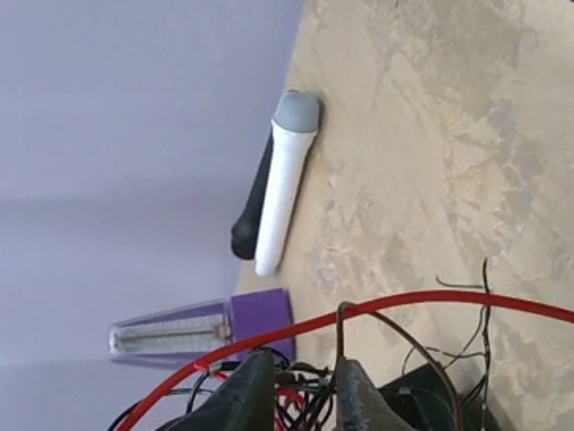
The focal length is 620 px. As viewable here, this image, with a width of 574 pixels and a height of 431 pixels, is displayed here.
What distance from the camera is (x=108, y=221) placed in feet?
2.80

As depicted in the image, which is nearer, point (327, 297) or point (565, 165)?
point (565, 165)

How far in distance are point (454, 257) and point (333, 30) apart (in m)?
0.31

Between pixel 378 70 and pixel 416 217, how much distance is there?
14.7 centimetres

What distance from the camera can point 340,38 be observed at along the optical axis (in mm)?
631

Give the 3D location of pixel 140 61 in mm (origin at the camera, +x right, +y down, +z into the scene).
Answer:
(-166, -175, 740)

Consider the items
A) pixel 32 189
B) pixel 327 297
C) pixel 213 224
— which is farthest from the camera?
pixel 213 224

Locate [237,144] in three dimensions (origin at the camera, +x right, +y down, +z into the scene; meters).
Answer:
(-0.064, -0.091, 0.831)

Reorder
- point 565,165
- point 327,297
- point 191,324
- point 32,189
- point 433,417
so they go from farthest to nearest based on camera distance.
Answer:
point 32,189, point 191,324, point 327,297, point 433,417, point 565,165

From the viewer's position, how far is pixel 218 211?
0.89 m

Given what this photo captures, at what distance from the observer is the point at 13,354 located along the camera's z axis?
0.95 meters

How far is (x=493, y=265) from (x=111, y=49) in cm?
51.5

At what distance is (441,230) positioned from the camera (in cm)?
45.0

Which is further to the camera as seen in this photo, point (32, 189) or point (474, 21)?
point (32, 189)

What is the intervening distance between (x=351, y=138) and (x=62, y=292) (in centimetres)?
52.3

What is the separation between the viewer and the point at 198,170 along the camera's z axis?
84.1 centimetres

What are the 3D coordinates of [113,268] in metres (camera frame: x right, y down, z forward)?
(-0.246, 0.077, 0.901)

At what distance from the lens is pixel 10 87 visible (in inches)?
28.48

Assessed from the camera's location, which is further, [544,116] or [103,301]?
[103,301]

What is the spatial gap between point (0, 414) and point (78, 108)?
0.48 meters

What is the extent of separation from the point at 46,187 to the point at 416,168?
51.2 centimetres

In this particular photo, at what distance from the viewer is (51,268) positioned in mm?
876

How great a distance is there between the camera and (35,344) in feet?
3.12
